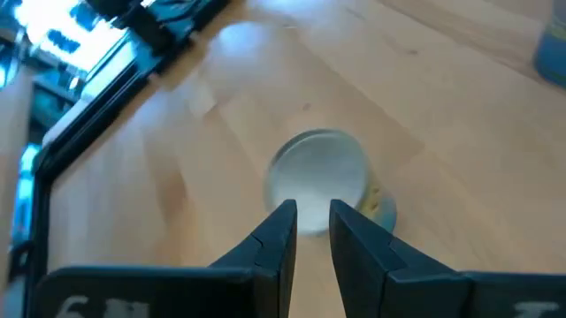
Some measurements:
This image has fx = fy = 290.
Q1. For alignment with the blue can seen at (551, 53), how should the TCP move sideways and vertically in the tool frame? Answer in metres.
A1. Right: 0.181 meters / up: 0.059 meters.

Q2. what is distance of the blue can seen at (551, 53) to the camera
Answer in metres.
A2. 0.204 meters.

